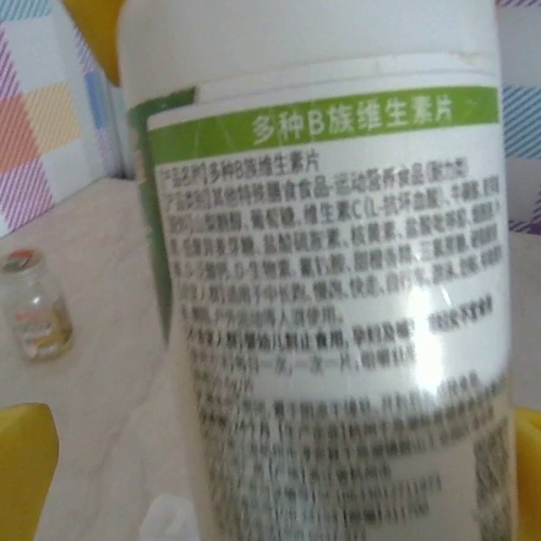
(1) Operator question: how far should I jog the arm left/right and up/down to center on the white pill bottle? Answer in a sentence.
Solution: Aligning the claw with the white pill bottle in the end effector's frame takes 0.5 cm right and 6.5 cm up.
